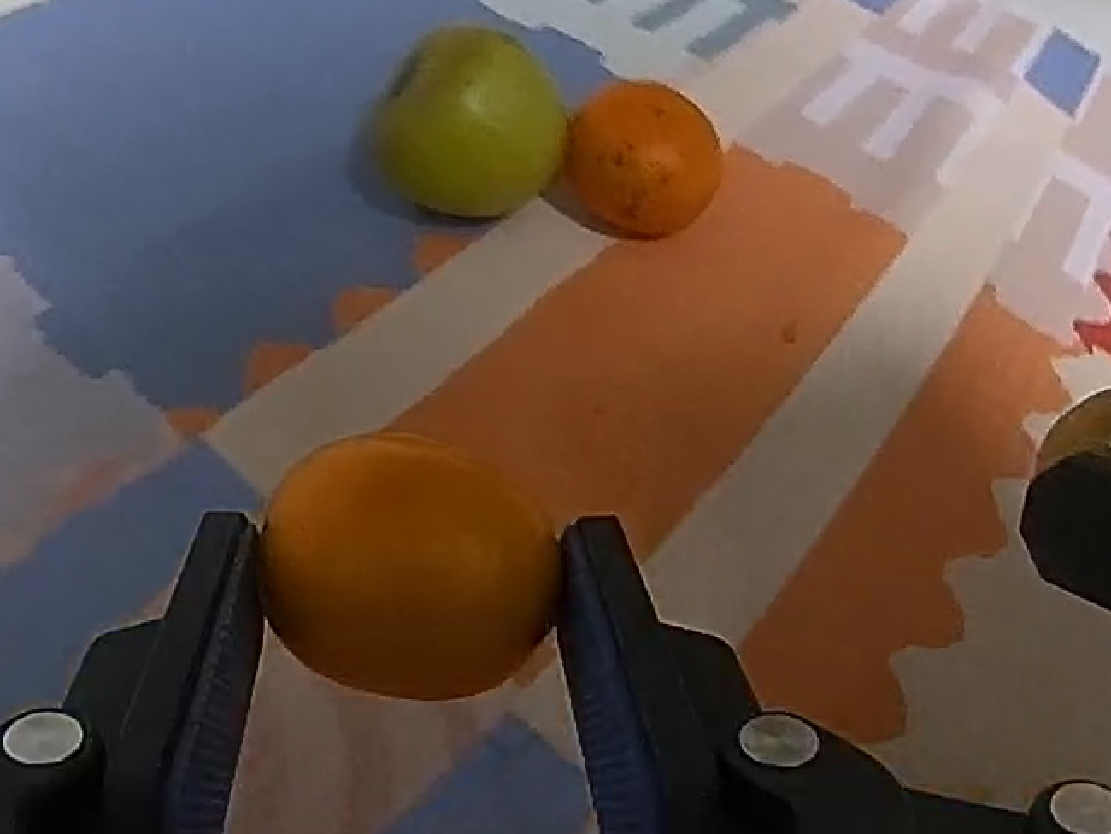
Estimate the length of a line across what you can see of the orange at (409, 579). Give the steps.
Real size ≈ 3.0 cm
Opposite edges: (400, 696), (420, 438)
Apparent size = √((420 - 400)² + (696 - 438)²) = 259 px
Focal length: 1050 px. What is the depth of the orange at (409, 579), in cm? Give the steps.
Distance = focal length · real size / apparent size = 1050 · 3.0 / 259 = 12.2 cm
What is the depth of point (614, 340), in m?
0.244
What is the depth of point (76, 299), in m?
0.244
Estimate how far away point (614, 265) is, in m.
0.262
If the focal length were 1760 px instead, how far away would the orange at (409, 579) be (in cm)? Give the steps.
Distance = focal length · real size / apparent size = 1760 · 3.0 / 259 = 20.4 cm
